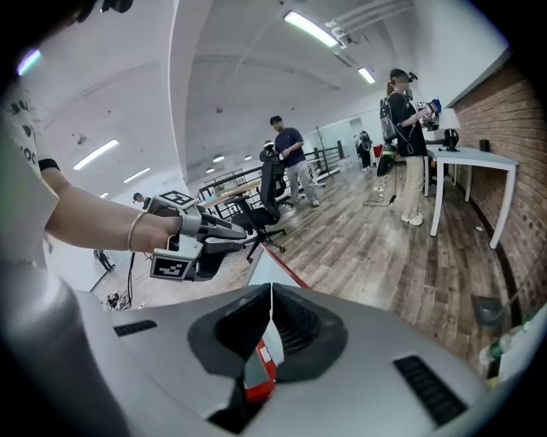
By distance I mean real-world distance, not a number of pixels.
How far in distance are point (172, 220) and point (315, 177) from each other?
3.967 meters

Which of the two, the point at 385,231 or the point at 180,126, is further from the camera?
the point at 180,126

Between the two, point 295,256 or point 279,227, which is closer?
point 295,256

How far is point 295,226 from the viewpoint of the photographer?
189.8 centimetres

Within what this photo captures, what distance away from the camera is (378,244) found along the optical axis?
101.9 cm

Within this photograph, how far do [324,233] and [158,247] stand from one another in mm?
1574

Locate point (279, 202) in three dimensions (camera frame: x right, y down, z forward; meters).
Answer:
(0.179, -0.439, 3.004)

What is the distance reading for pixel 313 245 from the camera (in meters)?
1.371

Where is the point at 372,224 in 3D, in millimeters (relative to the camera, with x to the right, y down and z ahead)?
(1172, 41, 1297)

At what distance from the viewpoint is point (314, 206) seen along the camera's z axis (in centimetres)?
234.4

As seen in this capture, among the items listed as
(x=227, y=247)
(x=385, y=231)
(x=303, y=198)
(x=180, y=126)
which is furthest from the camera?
(x=303, y=198)

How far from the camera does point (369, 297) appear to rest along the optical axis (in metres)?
0.660

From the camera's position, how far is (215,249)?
0.246 meters

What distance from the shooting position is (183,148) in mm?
2488

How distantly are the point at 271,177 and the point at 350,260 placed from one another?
3.462ft

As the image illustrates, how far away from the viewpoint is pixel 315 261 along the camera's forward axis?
114.7 centimetres

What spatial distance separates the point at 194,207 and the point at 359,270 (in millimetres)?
1144

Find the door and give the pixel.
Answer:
[274,271]
